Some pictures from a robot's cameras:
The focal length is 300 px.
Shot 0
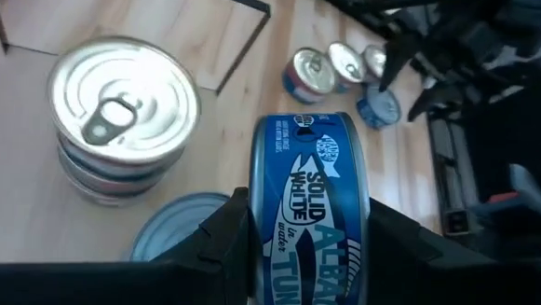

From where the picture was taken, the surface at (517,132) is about 2.194 m away.
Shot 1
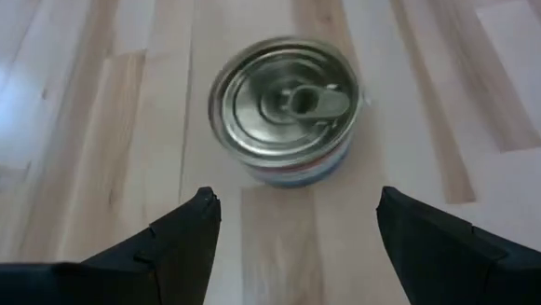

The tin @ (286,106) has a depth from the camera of 0.170 m.
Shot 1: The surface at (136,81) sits 0.259 m from the camera.
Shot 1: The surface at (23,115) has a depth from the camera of 0.272 m.
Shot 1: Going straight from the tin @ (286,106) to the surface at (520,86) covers 0.148 m.
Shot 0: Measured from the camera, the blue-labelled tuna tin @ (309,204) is 0.085 m away.
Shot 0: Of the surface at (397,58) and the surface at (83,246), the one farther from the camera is the surface at (397,58).
